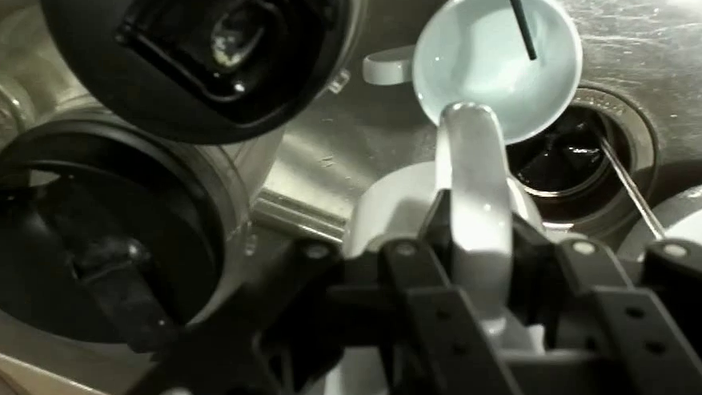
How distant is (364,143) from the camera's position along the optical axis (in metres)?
0.41

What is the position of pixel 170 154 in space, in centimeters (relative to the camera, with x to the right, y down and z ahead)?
(-6.6, -1.6, 21.6)

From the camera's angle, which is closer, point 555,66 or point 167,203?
point 167,203

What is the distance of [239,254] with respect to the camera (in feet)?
0.82

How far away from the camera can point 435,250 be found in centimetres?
13.9

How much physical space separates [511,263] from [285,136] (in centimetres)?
29.3

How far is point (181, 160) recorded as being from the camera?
0.22 m

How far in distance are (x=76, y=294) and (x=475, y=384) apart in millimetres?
200

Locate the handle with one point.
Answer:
(479, 193)

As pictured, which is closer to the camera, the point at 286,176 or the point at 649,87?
the point at 649,87

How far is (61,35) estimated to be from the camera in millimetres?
183

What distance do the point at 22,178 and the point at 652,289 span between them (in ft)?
0.69

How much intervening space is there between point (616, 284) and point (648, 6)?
0.979ft

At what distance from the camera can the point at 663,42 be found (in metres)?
0.35

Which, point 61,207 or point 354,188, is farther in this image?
point 354,188

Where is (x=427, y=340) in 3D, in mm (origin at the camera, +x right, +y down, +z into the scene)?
(11, 21, 89)

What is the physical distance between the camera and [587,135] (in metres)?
0.40

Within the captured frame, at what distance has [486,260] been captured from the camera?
138mm
